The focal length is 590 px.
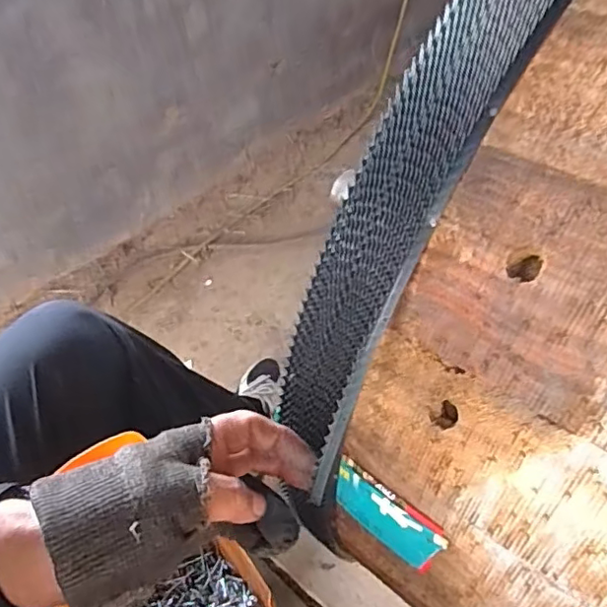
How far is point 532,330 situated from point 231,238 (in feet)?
3.69

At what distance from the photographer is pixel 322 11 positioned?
1636 millimetres

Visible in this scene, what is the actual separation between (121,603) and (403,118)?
298mm

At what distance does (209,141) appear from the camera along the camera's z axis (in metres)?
1.48

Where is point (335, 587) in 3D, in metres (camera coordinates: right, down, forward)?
(0.046, 0.413, 0.785)

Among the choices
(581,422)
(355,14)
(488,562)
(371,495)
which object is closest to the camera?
(581,422)

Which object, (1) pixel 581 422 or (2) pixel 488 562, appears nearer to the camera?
(1) pixel 581 422

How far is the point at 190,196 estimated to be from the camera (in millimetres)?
1484

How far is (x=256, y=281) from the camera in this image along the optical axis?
4.152 ft

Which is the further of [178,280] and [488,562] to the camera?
[178,280]

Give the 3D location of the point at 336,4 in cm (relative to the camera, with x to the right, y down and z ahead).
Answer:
(8.2, -73.3, 165.1)

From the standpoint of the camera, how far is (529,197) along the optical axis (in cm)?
30.0

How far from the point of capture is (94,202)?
4.318 feet

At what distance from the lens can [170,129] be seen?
138.5cm

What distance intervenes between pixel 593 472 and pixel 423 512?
11.0cm

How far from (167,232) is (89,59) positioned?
1.279ft

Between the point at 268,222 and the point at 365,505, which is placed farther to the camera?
the point at 268,222

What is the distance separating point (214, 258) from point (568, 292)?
43.23 inches

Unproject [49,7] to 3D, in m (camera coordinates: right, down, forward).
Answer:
(-0.439, -0.492, 1.113)

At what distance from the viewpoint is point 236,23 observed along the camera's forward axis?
149.6cm

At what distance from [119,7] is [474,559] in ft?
3.98

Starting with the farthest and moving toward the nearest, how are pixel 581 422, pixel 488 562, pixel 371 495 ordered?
pixel 371 495
pixel 488 562
pixel 581 422

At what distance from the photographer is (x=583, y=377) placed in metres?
0.28
